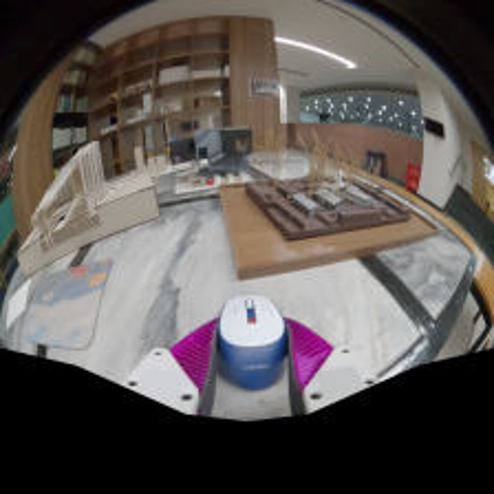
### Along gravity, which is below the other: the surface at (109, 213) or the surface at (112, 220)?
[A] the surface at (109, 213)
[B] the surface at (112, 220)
B

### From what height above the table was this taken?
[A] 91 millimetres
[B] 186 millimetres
B

